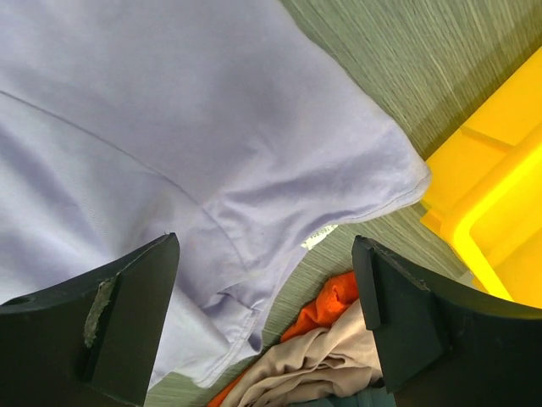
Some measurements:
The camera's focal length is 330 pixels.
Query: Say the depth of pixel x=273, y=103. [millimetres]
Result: 175
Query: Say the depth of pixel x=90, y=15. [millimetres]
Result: 128
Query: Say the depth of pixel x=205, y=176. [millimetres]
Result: 181
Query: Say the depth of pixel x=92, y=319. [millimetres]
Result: 79
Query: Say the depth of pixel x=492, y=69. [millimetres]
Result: 220
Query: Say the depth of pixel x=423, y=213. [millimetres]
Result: 272
